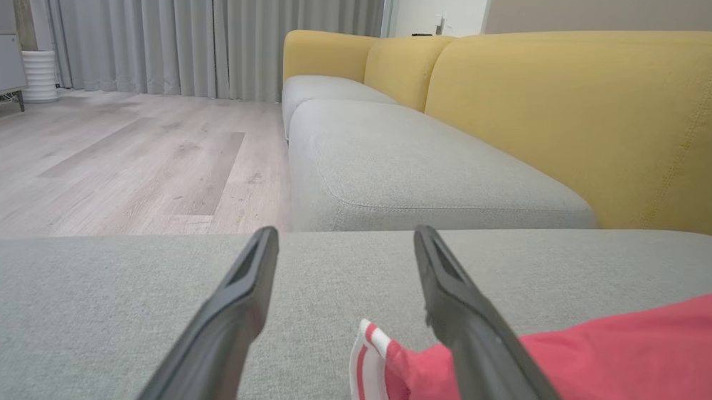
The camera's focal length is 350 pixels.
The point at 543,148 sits 0.89 metres from the camera.
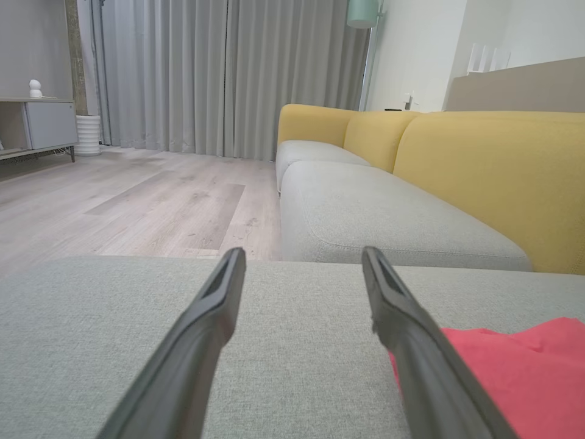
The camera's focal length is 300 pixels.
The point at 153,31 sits 3.18 metres from the camera.
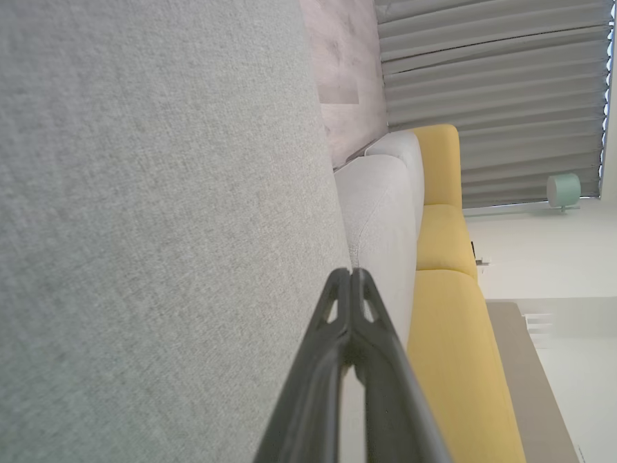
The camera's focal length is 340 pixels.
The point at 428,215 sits 2.48 metres from the camera.
